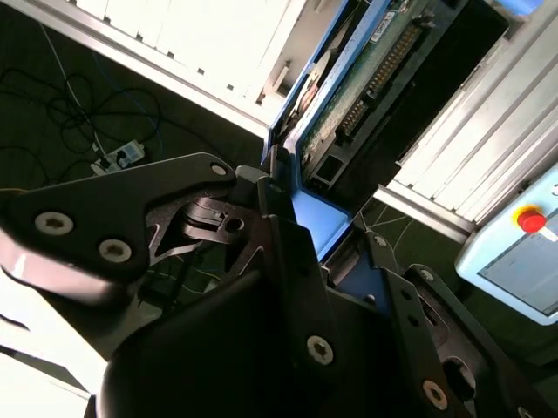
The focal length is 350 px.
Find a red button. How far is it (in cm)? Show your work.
Pixel: (532, 221)
Edges: (523, 212), (540, 229)
Size in pixels = √((540 - 523)² + (229 - 212)²) = 24 px
Physical size ≈ 3.0 cm
Depth = focal length · physical size / size in pixels = 350 · 3.0 / 24 = 43.8 cm
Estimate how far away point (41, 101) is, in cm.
129.8
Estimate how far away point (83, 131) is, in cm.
135.0
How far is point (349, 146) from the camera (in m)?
0.125
